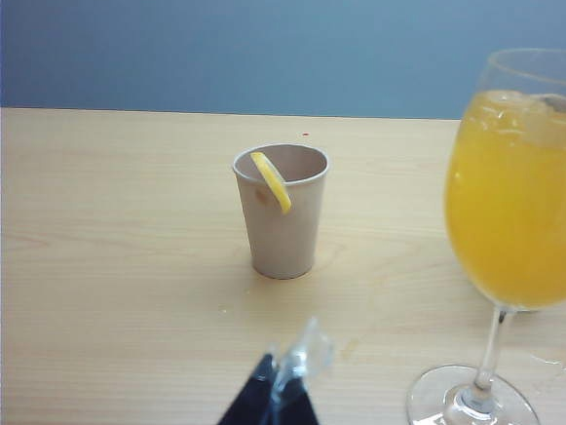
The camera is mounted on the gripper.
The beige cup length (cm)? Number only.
10.9
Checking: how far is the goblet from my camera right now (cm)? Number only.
15.4
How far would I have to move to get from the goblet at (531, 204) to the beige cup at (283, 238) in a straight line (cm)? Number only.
20.9
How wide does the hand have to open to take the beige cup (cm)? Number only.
5.9
